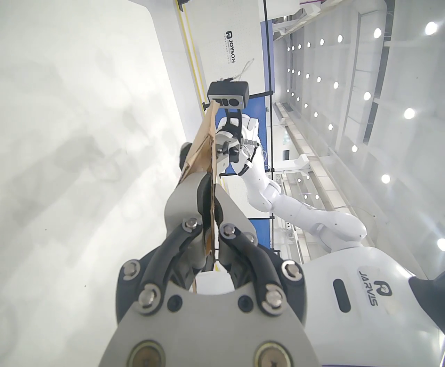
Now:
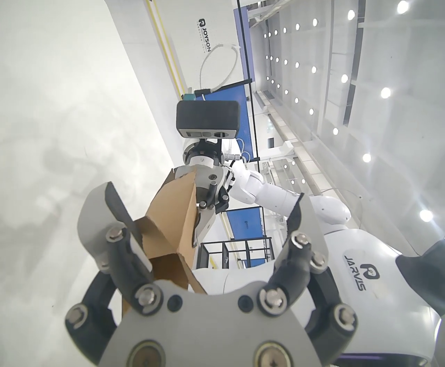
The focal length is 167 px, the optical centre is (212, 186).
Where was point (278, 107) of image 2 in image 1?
[296, 120]
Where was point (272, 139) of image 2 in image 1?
[288, 151]
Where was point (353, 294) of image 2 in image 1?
[365, 309]
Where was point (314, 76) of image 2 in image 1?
[336, 91]
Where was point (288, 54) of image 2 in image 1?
[310, 68]
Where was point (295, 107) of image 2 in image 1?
[314, 121]
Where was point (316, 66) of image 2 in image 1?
[338, 82]
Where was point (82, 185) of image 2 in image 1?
[120, 179]
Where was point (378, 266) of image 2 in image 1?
[391, 284]
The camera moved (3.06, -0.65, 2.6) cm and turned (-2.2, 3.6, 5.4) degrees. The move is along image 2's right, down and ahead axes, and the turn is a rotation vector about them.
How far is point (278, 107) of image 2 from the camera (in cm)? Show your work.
Match in image 1: (296, 120)
Lens distortion: small
Corrected for the turn = (296, 120) rotated by (2.2, -3.6, -5.4) degrees = (278, 107)
Parallax in x = 278 − 278 = 0 px, too small to triangulate
Depth by eye ≈ 658.8 cm
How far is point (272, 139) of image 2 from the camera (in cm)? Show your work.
Match in image 1: (288, 151)
Lens distortion: small
Corrected for the turn = (288, 151) rotated by (2.2, -3.6, -5.4) degrees = (273, 139)
Parallax in x = 273 − 272 = 1 px, too small to triangulate
Depth by eye ≈ 622.2 cm
